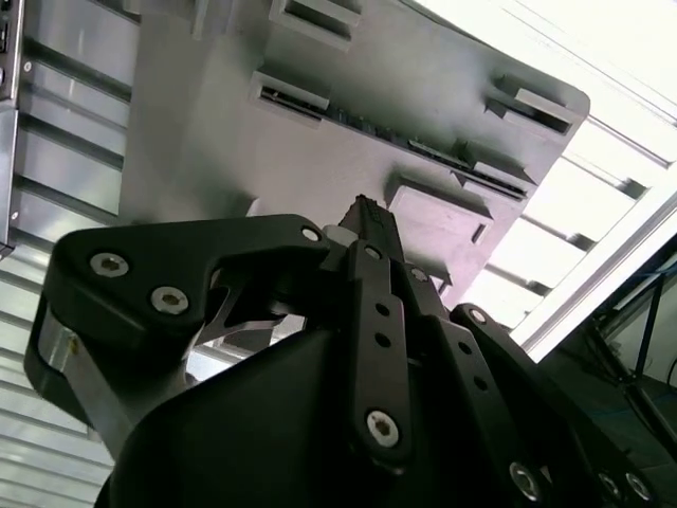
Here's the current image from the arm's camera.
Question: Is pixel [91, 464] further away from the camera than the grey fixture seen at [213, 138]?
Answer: yes

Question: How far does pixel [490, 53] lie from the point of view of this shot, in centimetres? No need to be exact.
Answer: roughly 19 centimetres

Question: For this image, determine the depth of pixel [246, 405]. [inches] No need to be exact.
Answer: roughly 3 inches

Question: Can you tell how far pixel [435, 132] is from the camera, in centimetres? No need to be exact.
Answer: roughly 21 centimetres

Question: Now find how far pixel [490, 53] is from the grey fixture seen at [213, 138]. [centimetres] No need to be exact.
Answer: roughly 14 centimetres

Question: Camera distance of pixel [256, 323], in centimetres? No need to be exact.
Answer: roughly 11 centimetres

